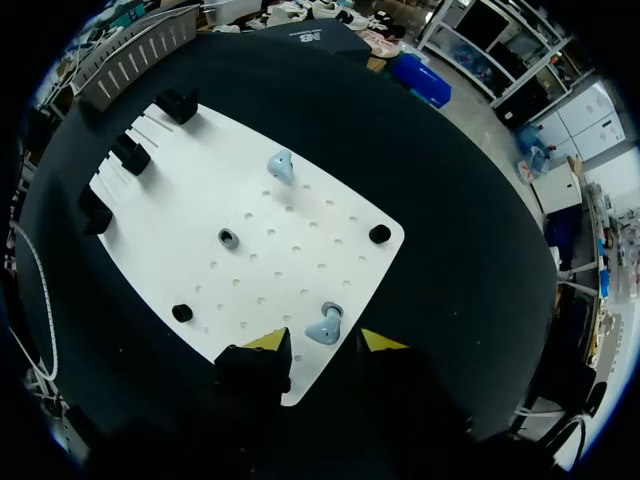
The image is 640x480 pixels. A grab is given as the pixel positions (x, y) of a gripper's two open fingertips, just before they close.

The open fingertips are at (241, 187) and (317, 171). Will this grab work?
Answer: Yes

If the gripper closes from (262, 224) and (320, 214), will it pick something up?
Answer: No

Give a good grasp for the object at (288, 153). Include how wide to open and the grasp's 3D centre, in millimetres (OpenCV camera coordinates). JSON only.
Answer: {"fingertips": [[253, 182], [307, 177]], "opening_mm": 37, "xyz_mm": [-29, -47, 133]}

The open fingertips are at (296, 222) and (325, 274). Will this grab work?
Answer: No

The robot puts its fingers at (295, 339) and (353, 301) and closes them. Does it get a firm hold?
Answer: Yes

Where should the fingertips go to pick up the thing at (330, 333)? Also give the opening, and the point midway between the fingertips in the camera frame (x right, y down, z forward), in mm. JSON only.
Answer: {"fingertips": [[306, 297], [342, 340]], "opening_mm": 36, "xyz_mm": [0, 42, 125]}

